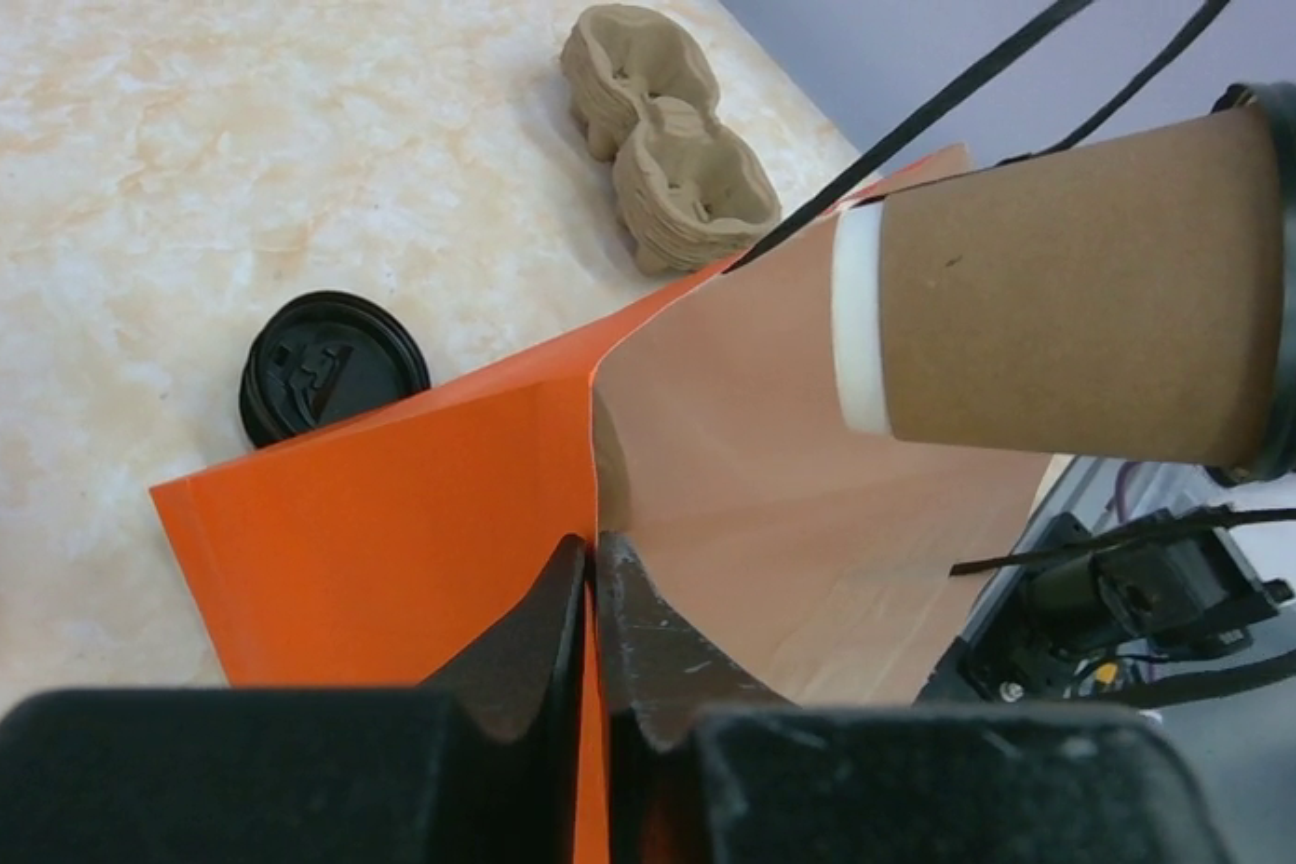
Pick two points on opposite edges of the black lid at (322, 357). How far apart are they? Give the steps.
Physical size ≈ 8.8 cm
Opposite edges: (241, 385), (405, 329)
Size in pixels = √((405 − 241)² + (385 − 329)²) = 173 px
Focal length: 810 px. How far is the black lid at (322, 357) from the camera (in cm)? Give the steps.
Distance from the camera = focal length × physical size / size in pixels = 810 × 8.8 / 173 = 41.2 cm
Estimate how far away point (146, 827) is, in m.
0.030
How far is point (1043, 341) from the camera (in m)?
0.176
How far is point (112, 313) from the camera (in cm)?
42.8
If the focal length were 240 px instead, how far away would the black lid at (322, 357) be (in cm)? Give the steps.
Distance from the camera = focal length × physical size / size in pixels = 240 × 8.8 / 173 = 12.2 cm
